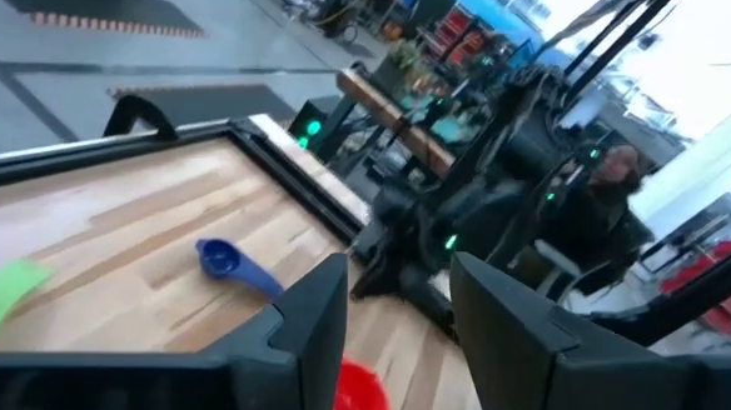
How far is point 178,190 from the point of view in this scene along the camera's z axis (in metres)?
0.573

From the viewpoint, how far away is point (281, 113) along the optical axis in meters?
3.176

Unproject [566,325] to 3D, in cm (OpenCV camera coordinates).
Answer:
(3.3, 2.0, 6.6)

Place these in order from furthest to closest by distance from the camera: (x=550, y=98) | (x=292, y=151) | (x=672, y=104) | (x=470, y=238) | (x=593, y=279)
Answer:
(x=672, y=104)
(x=593, y=279)
(x=292, y=151)
(x=550, y=98)
(x=470, y=238)

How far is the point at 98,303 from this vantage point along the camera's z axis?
39.2cm

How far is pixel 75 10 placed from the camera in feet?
7.994

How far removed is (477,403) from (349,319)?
248mm

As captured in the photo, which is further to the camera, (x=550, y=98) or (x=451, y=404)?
(x=451, y=404)

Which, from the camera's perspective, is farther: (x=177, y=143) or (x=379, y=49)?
(x=379, y=49)

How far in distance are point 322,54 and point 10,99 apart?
12.764 ft

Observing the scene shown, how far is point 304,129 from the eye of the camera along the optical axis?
2.334m

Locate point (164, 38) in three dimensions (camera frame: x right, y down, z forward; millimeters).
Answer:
(-1439, -1197, 2875)

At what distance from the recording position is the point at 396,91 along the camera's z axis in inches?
75.54

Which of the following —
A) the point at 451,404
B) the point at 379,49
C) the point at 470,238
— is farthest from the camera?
the point at 379,49

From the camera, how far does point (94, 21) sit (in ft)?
8.103

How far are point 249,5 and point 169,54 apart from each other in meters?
2.469

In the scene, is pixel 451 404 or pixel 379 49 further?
pixel 379 49

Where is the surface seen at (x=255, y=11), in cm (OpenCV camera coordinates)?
(-129.6, -228.9, 475.7)

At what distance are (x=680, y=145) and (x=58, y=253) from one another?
5437 millimetres

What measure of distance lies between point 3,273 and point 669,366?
44.6cm

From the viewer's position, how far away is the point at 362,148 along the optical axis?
2.915 metres

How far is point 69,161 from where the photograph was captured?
0.475 m

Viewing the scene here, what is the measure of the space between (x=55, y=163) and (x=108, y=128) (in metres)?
0.174
